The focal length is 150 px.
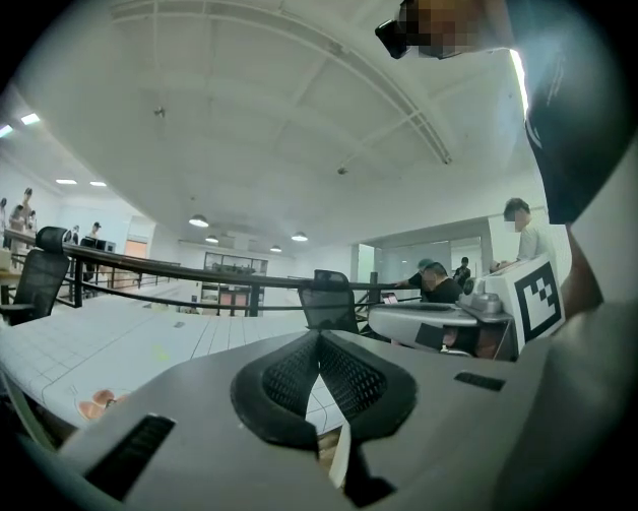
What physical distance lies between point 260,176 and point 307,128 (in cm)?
192.4

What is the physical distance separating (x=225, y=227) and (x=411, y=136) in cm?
696.7

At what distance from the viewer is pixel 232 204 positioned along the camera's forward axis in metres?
4.867

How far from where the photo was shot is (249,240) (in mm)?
6178

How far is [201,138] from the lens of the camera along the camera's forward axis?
2.227 m

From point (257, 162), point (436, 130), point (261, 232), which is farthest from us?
point (261, 232)

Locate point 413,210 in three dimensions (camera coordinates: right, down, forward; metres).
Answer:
(2.159, -1.015, 3.097)

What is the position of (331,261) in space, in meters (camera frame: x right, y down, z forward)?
(0.450, 0.217, 5.401)

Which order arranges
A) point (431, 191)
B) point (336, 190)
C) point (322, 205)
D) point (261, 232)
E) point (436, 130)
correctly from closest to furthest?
1. point (436, 130)
2. point (431, 191)
3. point (336, 190)
4. point (322, 205)
5. point (261, 232)

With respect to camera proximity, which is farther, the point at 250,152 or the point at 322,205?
the point at 322,205

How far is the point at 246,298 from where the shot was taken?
7.207m

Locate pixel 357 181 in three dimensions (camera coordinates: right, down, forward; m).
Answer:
(1.015, -1.974, 3.781)

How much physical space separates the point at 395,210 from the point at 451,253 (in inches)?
91.19

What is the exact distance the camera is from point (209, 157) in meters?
2.800

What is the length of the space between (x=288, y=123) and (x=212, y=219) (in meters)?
5.292

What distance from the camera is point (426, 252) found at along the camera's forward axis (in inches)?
170.58

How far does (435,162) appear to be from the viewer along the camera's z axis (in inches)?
100.78

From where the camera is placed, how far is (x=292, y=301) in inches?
256.77

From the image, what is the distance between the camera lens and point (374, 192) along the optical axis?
3.861 m

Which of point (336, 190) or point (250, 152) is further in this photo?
point (336, 190)

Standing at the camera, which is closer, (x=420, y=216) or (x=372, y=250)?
(x=420, y=216)

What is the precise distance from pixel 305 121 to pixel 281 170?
1.510m

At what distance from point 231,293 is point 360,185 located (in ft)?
24.086
